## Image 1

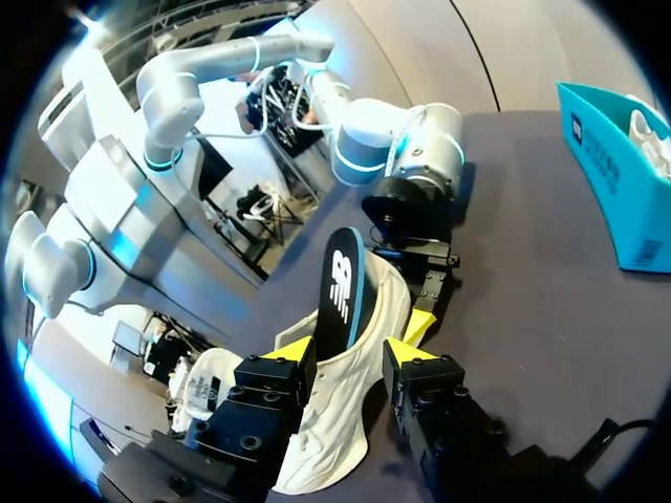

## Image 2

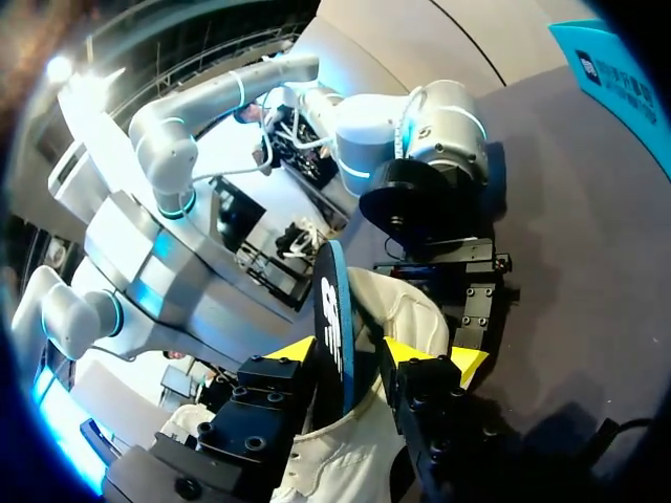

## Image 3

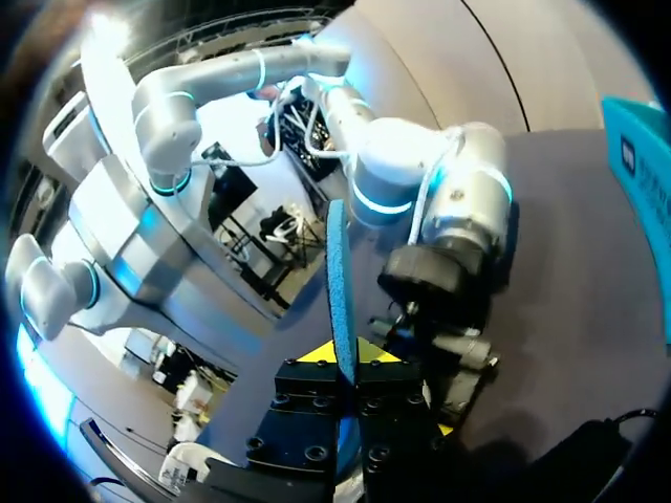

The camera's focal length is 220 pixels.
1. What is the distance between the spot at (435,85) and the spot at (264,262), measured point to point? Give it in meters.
About 2.656 meters.
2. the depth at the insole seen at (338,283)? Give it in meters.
Approximately 0.084 meters.
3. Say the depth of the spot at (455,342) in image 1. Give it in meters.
Depth: 0.207 meters.
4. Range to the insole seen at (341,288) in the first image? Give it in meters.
It's 0.189 meters away.
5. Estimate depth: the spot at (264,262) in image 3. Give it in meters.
Close to 2.702 meters.
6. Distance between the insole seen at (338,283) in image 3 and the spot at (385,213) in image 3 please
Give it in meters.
I get 0.244 meters.
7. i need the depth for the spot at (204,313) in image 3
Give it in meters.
I'd say 0.563 meters.
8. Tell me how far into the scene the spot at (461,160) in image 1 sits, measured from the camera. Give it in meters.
Depth: 0.280 meters.
